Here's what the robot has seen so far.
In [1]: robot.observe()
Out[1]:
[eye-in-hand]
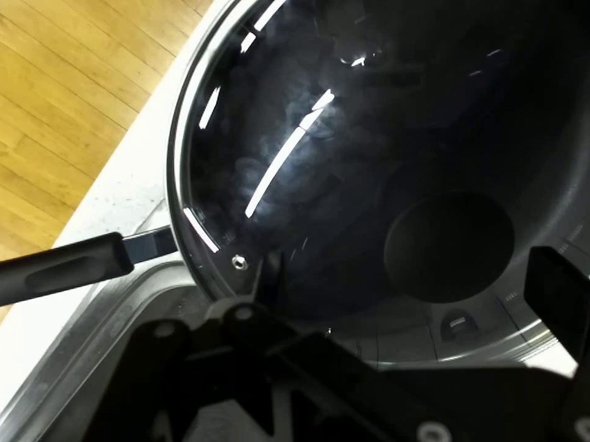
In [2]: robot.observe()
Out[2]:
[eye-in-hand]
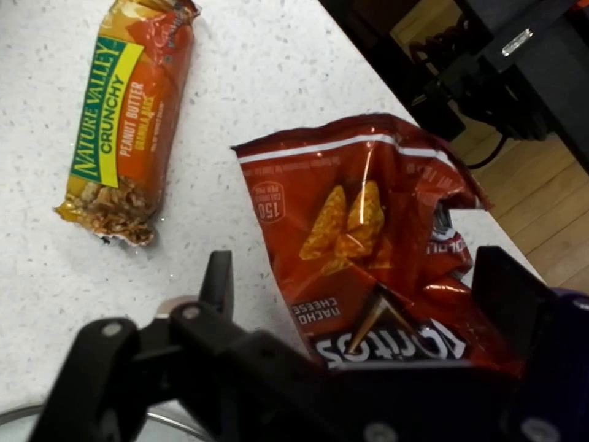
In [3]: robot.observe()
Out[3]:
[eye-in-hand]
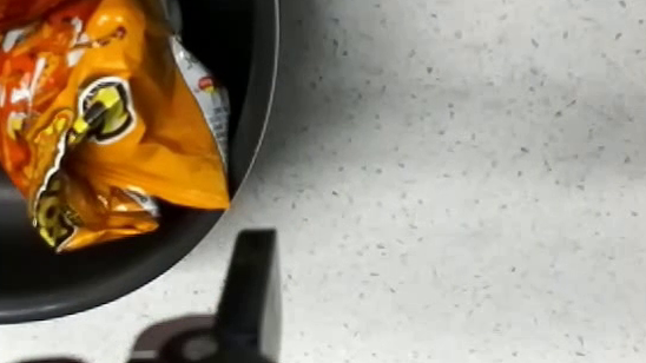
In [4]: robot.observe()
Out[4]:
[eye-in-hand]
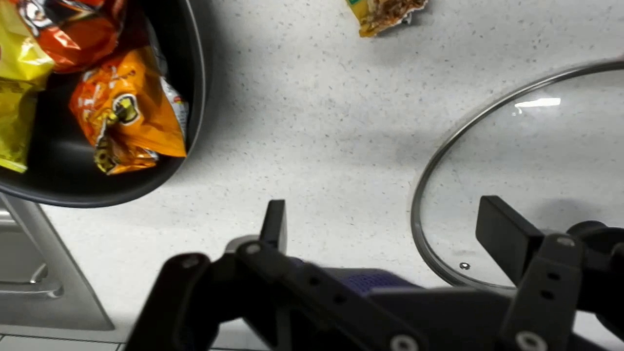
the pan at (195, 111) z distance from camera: 9.8 inches
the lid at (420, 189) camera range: 13.0 inches
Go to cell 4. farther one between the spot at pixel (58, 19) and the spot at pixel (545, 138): the spot at pixel (545, 138)
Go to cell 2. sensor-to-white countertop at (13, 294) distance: 9.7 inches
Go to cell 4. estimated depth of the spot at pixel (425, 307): 3.6 inches
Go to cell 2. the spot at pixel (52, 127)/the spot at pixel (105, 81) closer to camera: the spot at pixel (105, 81)
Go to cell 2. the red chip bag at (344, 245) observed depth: 7.3 inches
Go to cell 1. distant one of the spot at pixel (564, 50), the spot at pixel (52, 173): the spot at pixel (52, 173)
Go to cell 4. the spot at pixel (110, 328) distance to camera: 21.3 inches
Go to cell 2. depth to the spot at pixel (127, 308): 9.8 inches
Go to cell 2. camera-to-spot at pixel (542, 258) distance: 49.9 inches
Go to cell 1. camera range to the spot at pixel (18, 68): 47.1 inches
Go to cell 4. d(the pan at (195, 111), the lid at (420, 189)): 8.2 inches
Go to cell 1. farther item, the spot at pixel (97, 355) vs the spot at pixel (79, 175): the spot at pixel (79, 175)
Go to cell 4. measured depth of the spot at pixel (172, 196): 14.8 inches
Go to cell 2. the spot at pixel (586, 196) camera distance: 48.3 inches
